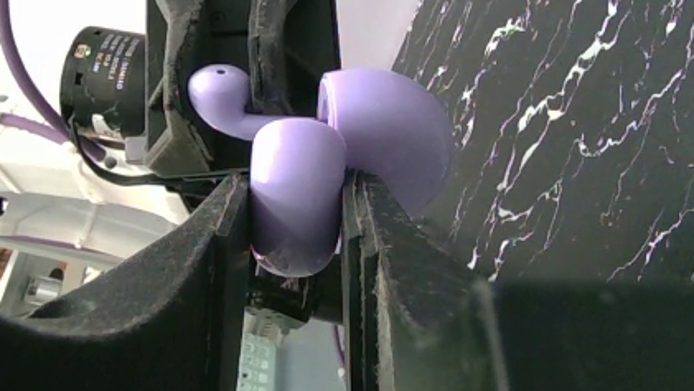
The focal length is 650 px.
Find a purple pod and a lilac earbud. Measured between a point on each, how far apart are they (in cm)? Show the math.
Purple pod: at (295, 154), depth ~ 12.8 cm
Lilac earbud: at (220, 88), depth ~ 14.8 cm
Offset across the image ~ 2.3 cm
Depth offset = 14.8 - 12.8 = 2.0 cm
Distance = sqrt(offset across the image**2 + depth offset**2) = sqrt(2.3**2 + 2.0**2) = 3.0 cm
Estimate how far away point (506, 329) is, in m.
0.038
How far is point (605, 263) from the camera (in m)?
0.316
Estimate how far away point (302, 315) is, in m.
0.548
